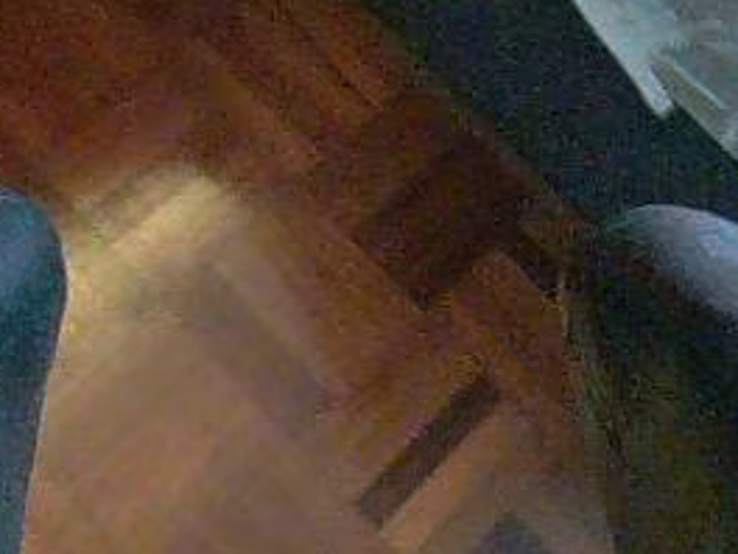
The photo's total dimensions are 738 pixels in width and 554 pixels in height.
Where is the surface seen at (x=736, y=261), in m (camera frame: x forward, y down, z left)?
(0.092, -0.001, -0.028)

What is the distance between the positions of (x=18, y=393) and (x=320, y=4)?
2.518ft

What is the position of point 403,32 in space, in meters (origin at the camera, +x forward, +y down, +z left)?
(0.770, -0.167, -0.021)

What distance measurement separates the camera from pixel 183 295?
721 millimetres

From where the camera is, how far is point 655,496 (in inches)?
3.55

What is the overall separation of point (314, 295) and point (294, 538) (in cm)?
15.5

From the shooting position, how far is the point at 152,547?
674 millimetres

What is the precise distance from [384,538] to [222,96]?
0.31 metres

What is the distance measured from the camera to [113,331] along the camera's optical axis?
701 mm

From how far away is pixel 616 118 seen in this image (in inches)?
26.35

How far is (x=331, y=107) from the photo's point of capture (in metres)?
0.79

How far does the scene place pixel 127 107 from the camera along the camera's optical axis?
0.75 metres

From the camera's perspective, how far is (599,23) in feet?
1.99

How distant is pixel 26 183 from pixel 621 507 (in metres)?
0.67

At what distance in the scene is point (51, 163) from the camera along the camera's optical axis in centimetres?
72.2

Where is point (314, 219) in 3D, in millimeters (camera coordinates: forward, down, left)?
(765, -39, 40)
